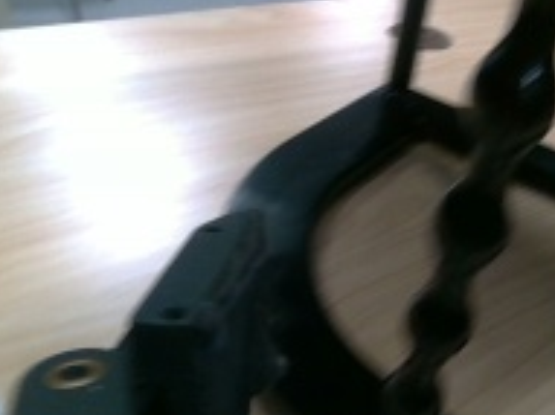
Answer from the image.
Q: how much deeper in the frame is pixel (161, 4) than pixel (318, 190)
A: 1780 mm
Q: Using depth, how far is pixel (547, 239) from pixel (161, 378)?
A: 262 mm
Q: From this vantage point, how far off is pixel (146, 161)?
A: 321 mm
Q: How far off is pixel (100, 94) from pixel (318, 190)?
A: 146 mm
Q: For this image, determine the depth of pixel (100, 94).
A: 369 mm
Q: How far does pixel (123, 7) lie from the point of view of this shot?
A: 2036 mm
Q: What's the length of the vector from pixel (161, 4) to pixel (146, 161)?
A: 1881 mm
